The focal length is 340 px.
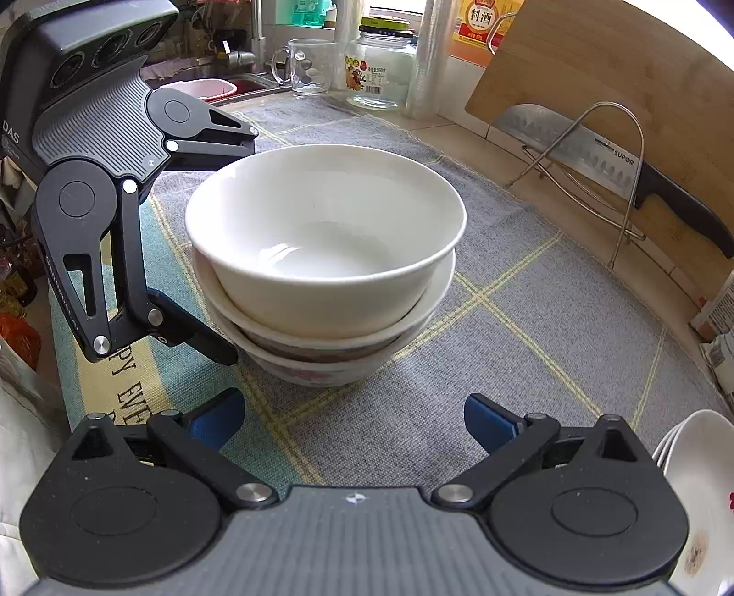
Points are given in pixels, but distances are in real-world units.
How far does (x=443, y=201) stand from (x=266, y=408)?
127mm

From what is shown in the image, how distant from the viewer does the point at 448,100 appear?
1.447 feet

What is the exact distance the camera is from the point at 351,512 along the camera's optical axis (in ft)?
0.161

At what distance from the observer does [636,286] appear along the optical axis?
261mm

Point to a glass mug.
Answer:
[305,67]

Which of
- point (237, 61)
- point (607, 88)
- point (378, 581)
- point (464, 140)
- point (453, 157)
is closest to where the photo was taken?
point (378, 581)

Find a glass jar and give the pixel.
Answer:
(381, 69)

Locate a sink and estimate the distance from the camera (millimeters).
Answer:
[254, 83], 546 millimeters

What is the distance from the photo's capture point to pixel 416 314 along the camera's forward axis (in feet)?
0.394

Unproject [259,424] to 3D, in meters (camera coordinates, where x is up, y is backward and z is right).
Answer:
(-0.054, -0.156, -0.046)

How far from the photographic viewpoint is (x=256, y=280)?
0.092 metres

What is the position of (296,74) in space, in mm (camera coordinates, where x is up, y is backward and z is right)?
(382, -440, -94)

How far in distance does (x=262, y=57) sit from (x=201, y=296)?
666 mm

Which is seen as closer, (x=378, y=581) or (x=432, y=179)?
(x=378, y=581)

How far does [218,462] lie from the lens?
66 mm

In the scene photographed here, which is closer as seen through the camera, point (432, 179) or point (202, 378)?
point (432, 179)

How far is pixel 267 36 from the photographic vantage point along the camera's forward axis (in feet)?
2.207

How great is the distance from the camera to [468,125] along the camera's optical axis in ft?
1.448

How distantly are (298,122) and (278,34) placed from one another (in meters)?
0.557

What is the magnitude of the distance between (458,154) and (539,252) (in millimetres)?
182
